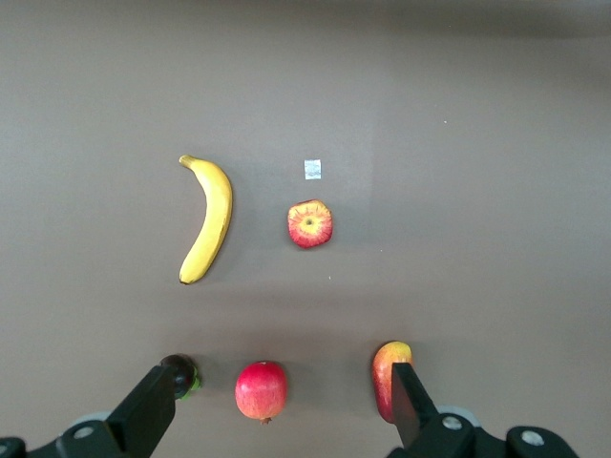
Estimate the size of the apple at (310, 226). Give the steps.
True size ≈ 6.3 cm
Opposite edges: (304, 201), (315, 245)
Apparent size = sqrt((315 - 304)^2 + (245 - 201)^2) = 45 px
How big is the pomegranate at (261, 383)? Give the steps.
True size ≈ 8.1 cm
Opposite edges: (261, 362), (261, 422)
Apparent size = 422 - 362 = 60 px
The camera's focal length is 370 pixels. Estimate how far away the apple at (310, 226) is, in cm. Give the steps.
Depth = focal length * true size / apparent size = 370 * 6.3 / 45 = 51.8 cm
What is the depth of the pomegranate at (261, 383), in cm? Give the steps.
Depth = focal length * true size / apparent size = 370 * 8.1 / 60 = 50.0 cm
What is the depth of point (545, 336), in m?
0.579
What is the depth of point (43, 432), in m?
0.576
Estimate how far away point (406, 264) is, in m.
0.572
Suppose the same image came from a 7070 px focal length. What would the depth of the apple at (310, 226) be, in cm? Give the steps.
Depth = focal length * true size / apparent size = 7070 * 6.3 / 45 = 989.8 cm
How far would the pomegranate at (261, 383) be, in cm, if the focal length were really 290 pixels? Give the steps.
Depth = focal length * true size / apparent size = 290 * 8.1 / 60 = 39.1 cm
